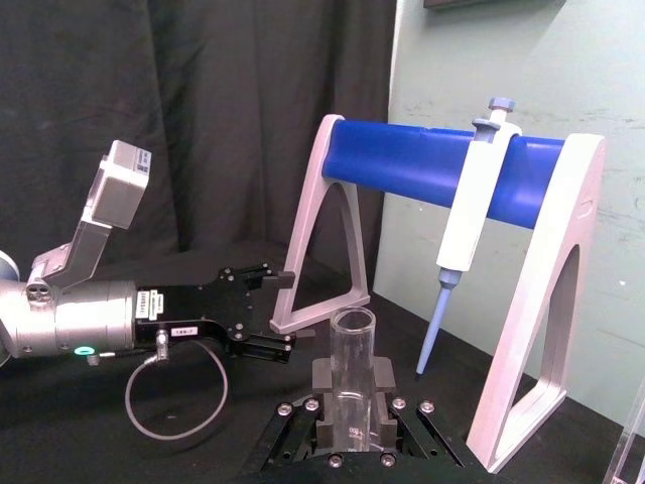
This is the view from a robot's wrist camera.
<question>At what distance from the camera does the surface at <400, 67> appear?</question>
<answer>0.882m</answer>
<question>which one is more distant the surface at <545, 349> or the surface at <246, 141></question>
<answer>the surface at <246, 141></answer>
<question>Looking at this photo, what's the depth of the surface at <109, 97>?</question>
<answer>0.626m</answer>
